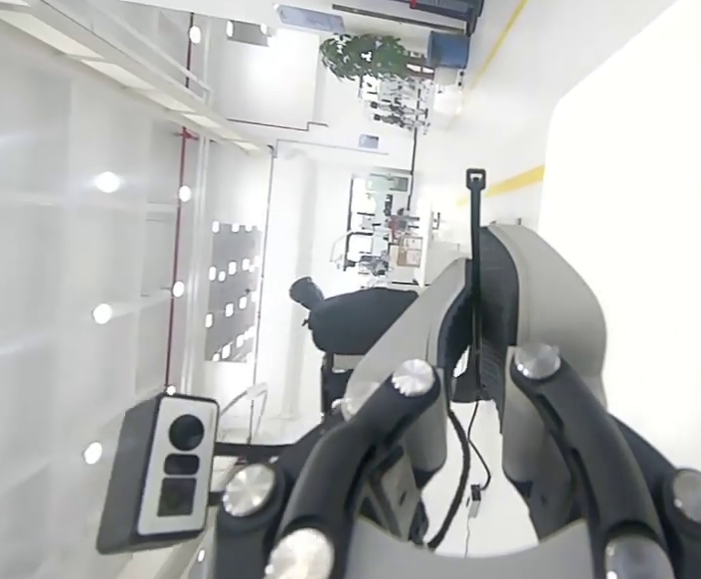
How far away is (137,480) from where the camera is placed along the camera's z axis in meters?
0.252

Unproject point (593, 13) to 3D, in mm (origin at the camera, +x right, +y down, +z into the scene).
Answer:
(1166, -1358, 1837)

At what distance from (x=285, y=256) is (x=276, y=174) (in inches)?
52.62

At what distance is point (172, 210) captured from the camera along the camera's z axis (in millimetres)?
7790

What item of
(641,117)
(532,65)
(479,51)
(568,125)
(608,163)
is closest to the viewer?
(641,117)

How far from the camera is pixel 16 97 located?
548.1 cm

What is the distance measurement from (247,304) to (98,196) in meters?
2.478

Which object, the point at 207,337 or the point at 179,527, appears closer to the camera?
the point at 179,527

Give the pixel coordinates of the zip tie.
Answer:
(474, 212)

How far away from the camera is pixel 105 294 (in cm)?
660.6

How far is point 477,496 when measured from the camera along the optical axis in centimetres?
344.6

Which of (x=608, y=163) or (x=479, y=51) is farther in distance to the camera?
(x=479, y=51)

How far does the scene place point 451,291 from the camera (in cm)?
10.9

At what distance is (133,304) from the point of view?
277.32 inches

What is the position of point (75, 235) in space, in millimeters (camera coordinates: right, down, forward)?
(-3006, -677, 6176)

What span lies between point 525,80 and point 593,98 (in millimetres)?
2833

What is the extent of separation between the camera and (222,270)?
7.927m

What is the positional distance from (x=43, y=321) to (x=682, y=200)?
6517 millimetres
